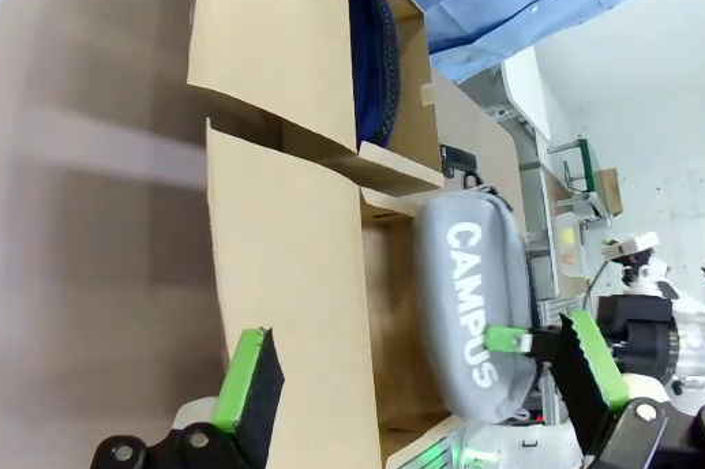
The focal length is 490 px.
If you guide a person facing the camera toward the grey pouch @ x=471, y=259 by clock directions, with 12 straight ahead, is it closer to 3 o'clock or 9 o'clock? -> 9 o'clock
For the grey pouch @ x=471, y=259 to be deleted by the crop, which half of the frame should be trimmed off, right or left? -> Right
